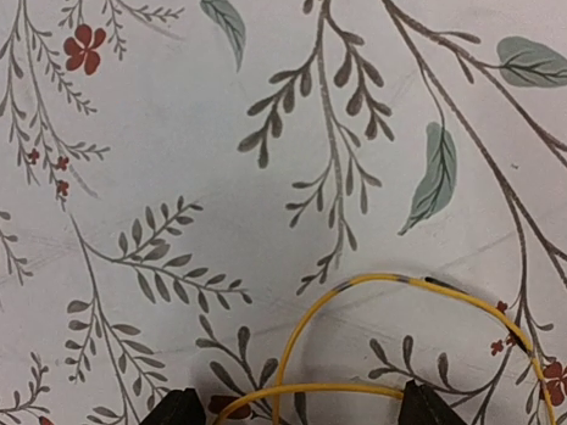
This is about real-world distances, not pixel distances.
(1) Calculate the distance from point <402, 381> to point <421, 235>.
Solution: 3.8 cm
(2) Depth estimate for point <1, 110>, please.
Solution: 9.8 cm
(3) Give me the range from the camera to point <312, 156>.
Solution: 9.6 cm
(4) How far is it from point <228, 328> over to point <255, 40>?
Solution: 7.0 cm
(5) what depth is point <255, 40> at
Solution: 9.5 cm
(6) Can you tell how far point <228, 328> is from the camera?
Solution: 9.8 cm
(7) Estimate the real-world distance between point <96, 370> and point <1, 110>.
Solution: 7.8 cm
